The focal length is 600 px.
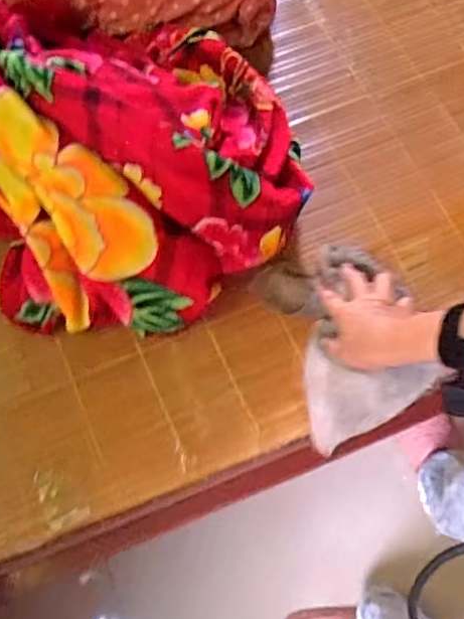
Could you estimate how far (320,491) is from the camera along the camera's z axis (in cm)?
125.1

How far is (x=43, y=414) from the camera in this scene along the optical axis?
0.642 meters

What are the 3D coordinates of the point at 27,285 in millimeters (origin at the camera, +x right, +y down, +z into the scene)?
(-222, -26, 638)

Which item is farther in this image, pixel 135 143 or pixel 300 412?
pixel 300 412

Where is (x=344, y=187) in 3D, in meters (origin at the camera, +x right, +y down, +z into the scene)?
(0.142, -0.154, 0.755)

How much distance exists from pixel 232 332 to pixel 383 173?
28.9 centimetres

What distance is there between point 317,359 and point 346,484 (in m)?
0.672

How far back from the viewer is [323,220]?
0.743 meters

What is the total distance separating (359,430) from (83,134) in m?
0.422

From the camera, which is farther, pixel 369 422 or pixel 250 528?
pixel 250 528

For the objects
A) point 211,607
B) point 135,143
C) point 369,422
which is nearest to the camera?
point 135,143

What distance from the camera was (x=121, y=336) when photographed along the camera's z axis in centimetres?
67.2

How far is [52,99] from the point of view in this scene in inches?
22.49

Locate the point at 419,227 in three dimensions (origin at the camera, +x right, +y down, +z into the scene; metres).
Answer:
(0.232, -0.101, 0.748)

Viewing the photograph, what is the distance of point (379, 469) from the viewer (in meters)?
1.240

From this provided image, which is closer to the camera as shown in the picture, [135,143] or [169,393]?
[135,143]

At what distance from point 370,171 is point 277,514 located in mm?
774

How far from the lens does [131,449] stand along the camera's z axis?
645 mm

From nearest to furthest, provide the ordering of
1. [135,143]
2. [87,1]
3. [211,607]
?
[135,143] < [87,1] < [211,607]

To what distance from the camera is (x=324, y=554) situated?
4.028ft

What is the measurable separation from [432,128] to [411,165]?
0.200ft

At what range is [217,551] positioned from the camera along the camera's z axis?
1.222m

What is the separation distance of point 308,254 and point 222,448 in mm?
257
